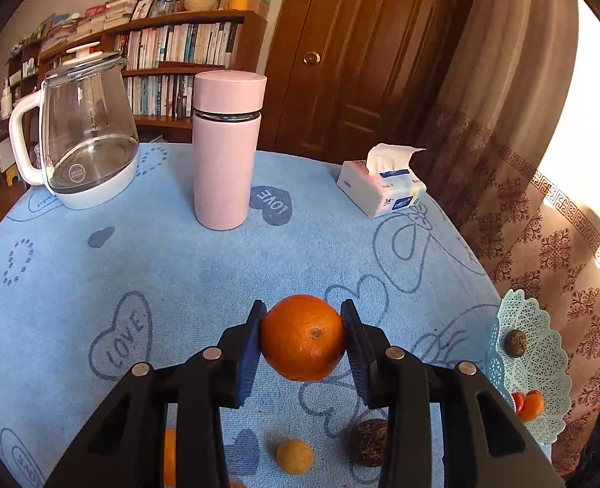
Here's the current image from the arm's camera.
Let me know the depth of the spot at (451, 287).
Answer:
About 11.0 inches from the camera.
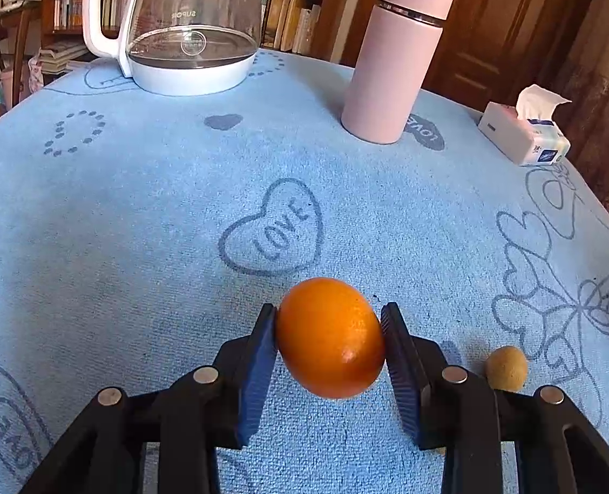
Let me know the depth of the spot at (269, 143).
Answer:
About 9.9 inches from the camera.
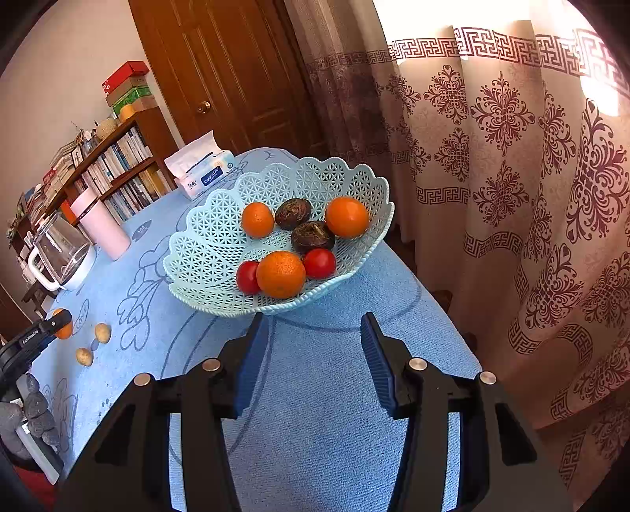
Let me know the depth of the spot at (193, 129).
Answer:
About 43.1 inches from the camera.
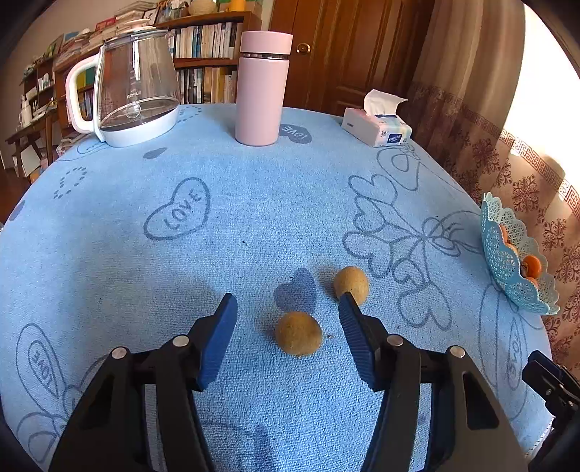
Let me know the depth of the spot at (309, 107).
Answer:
About 43.2 inches from the camera.
